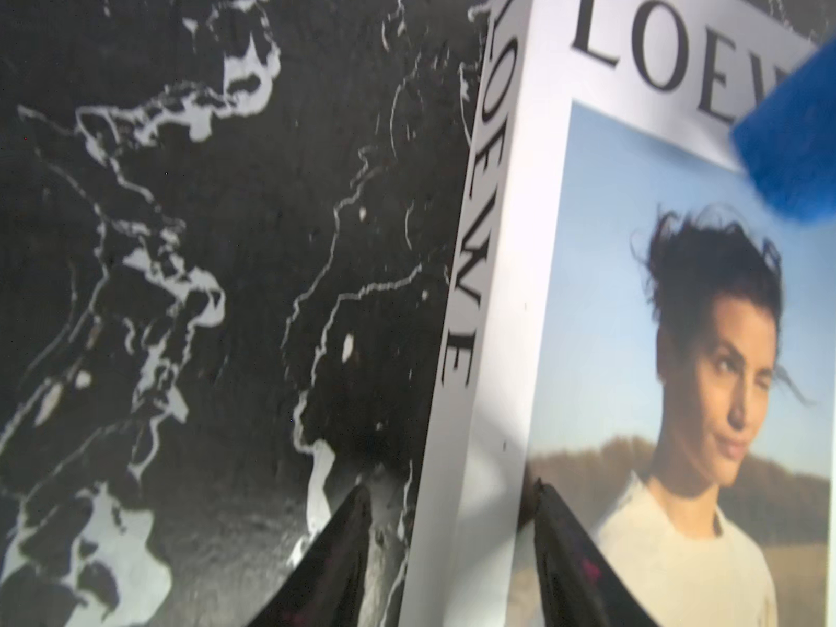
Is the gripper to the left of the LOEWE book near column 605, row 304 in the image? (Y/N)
Y.
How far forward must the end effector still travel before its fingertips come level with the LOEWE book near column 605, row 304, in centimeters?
About 3 cm.
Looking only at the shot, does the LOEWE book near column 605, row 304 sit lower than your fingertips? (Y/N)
N.
